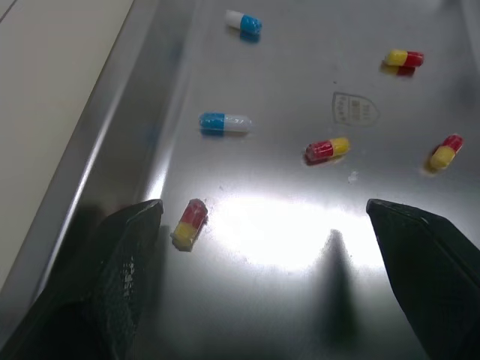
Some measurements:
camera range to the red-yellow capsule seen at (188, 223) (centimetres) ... 10.7
